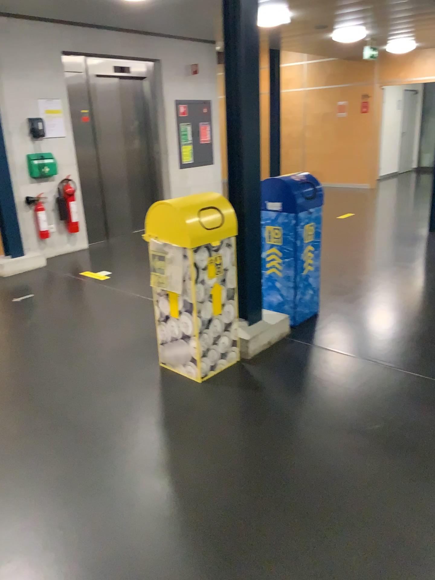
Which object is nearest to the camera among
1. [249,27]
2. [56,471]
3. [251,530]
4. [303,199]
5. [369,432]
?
[251,530]

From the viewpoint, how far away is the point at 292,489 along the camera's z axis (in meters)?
1.98

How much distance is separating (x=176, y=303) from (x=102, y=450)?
3.00ft

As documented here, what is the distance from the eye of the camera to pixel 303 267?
3.39 metres

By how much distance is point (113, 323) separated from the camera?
3736 mm

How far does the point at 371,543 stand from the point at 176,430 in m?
1.04

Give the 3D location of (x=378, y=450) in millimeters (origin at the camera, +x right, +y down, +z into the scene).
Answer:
(734, 759, 2188)

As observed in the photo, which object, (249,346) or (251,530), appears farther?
(249,346)

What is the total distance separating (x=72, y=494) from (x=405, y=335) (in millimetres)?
2362

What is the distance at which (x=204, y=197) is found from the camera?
270 cm

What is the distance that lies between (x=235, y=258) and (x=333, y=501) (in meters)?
1.64

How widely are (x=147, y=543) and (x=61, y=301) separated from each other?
2.85 m

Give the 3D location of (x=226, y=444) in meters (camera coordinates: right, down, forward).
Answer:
(0.05, 0.76, 2.29)

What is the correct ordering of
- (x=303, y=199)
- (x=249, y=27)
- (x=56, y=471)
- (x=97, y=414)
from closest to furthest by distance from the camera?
(x=56, y=471) → (x=97, y=414) → (x=249, y=27) → (x=303, y=199)

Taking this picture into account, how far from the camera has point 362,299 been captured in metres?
3.99

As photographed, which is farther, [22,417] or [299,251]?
[299,251]

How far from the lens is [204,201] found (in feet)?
8.89

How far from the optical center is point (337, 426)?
2373mm

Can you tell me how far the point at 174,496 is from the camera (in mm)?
1979

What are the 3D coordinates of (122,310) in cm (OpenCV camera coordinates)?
(-78, 22, 400)

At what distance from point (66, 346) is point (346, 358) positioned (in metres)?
1.91

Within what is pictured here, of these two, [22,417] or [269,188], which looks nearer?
[22,417]

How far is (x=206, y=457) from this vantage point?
2.20 metres
